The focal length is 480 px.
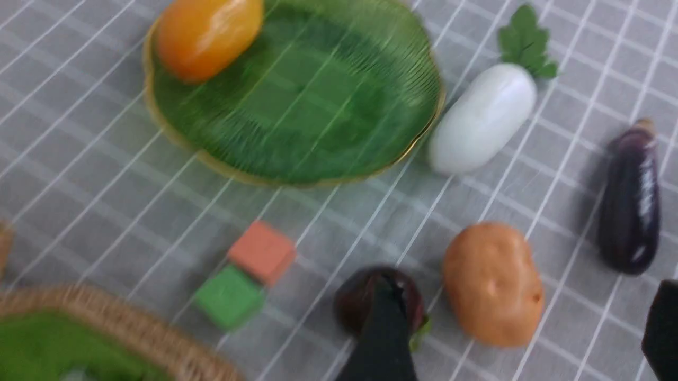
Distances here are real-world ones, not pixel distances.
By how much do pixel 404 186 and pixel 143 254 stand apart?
0.22 meters

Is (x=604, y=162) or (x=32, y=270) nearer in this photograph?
(x=32, y=270)

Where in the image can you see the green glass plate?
(296, 100)

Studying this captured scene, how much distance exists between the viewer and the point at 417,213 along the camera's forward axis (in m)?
0.41

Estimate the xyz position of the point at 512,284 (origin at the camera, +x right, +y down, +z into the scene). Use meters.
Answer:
(0.117, 0.062, 0.332)

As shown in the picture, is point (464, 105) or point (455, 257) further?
point (464, 105)

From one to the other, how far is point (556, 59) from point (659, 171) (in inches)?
5.82

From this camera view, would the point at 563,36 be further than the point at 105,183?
Yes

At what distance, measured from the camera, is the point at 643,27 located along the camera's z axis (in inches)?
20.38

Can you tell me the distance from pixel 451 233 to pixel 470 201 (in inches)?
1.43

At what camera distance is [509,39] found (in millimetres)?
455

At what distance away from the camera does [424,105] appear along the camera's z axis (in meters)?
0.43

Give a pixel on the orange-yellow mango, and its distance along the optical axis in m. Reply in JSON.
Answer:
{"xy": [207, 34], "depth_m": 0.408}

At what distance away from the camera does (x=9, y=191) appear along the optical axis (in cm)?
39.8

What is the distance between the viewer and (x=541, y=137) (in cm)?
45.2

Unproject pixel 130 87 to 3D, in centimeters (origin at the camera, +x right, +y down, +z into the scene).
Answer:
(-19.8, -10.2, 44.9)

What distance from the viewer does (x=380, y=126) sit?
44.5 centimetres

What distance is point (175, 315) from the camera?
364mm

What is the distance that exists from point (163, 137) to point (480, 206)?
287 millimetres
